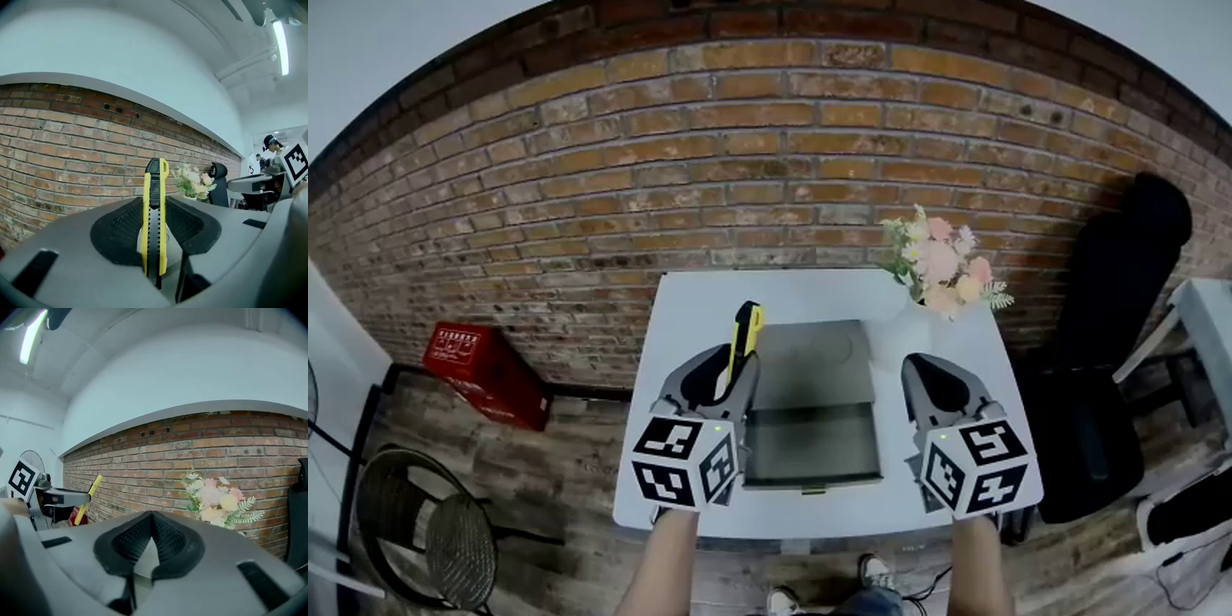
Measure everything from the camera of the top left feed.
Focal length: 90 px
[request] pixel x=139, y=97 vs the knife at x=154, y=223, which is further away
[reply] Pixel x=139, y=97
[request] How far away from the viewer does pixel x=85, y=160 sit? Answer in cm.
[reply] Roughly 38.0 centimetres
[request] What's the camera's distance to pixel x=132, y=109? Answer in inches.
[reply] Roughly 20.6 inches
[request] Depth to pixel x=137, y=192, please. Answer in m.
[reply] Roughly 0.504 metres
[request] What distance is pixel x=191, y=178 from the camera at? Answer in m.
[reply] Roughly 0.337 metres
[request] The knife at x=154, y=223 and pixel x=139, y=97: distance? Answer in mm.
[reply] Roughly 524 millimetres
